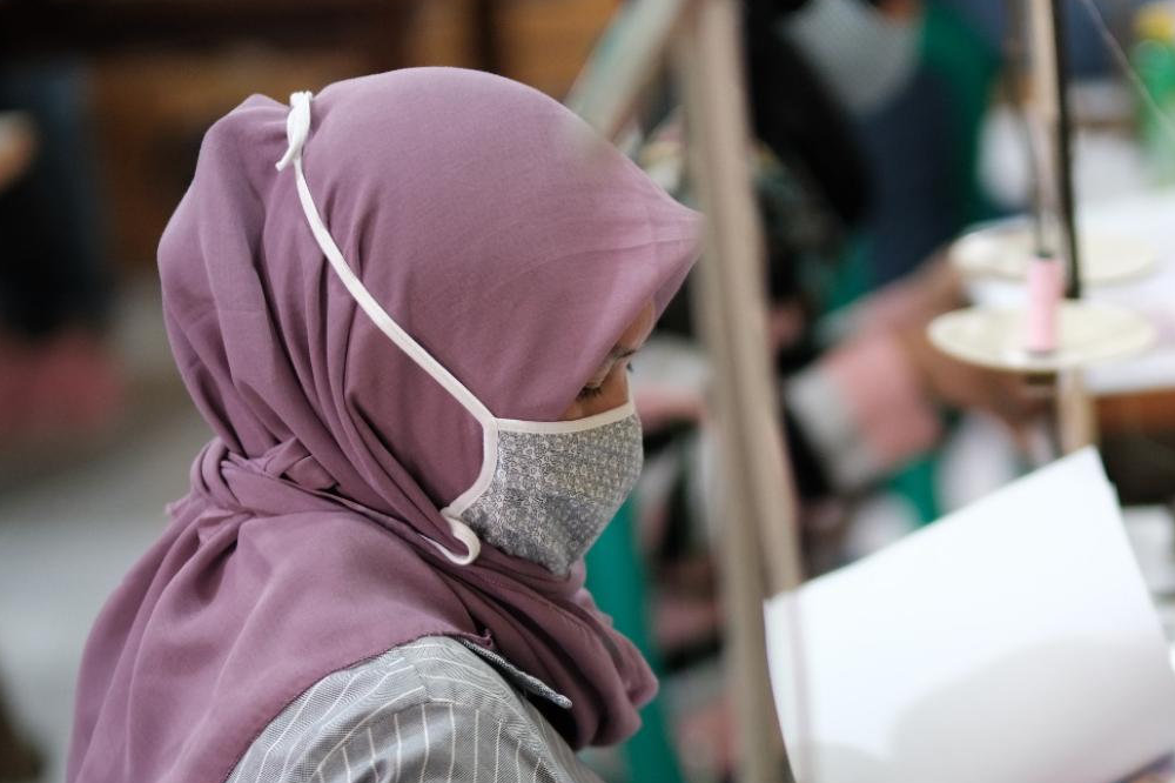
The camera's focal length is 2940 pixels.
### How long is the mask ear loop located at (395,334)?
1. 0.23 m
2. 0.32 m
1.

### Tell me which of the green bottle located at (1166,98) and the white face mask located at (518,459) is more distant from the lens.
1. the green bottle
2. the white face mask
1.

